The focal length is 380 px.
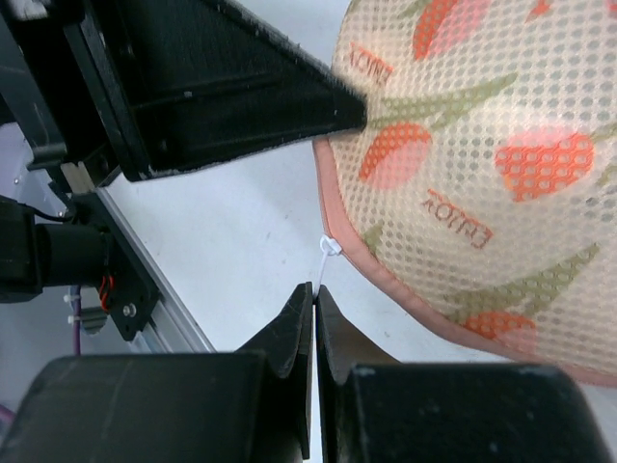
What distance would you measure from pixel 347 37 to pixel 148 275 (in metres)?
0.31

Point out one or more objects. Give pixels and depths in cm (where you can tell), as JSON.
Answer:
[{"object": "thin white pull cord", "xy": [325, 258]}, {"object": "pink zip edging", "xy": [386, 282], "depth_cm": 12.6}]

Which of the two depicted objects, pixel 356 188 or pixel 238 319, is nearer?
pixel 356 188

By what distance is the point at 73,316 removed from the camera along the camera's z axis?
1.463ft

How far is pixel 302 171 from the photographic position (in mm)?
268

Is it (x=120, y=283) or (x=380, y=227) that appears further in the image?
(x=120, y=283)

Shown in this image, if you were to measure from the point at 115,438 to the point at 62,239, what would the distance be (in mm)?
396

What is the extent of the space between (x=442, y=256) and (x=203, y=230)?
0.834 ft

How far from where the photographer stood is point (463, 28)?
0.12 metres

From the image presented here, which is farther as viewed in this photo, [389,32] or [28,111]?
[389,32]

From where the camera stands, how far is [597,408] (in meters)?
0.17

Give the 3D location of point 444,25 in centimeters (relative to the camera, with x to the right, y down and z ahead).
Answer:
(4.1, -6.7, 12.0)

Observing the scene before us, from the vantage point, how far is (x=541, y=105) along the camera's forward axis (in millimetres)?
97

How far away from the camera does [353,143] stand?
5.45 inches

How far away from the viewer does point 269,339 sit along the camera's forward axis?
0.296ft

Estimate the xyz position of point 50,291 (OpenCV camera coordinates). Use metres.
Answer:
(-0.360, 0.073, 0.508)

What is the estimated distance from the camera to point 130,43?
0.12 meters

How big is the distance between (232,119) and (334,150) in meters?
0.04
